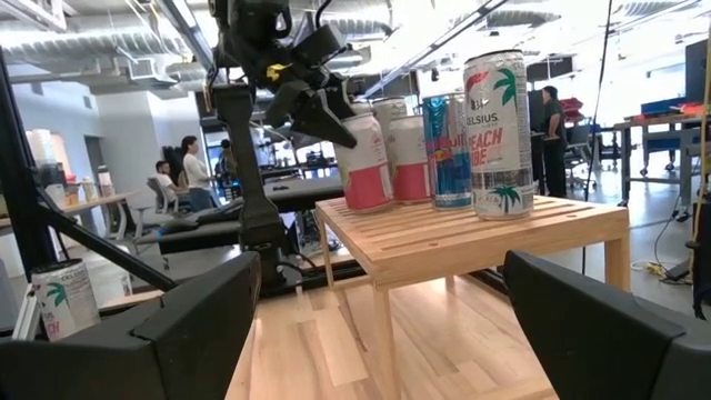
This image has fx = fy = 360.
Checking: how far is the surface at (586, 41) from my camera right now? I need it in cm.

About 476.5cm

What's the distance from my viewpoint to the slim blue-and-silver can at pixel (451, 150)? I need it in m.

About 0.414m

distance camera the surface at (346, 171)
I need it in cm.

About 46.2cm

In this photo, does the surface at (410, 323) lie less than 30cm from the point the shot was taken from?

No

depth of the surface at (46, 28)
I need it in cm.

About 358.1cm

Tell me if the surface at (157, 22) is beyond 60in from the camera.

Yes

